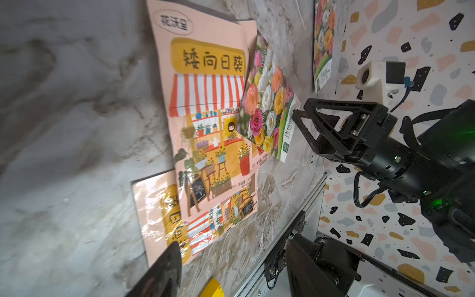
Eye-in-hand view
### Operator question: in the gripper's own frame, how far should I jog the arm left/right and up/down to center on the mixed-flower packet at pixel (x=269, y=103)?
Right 5.2 cm and up 3.9 cm.

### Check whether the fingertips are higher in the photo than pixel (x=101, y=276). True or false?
True.

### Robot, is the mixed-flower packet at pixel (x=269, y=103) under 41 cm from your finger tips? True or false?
True.

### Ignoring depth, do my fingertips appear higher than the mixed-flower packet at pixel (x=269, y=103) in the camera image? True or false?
False.

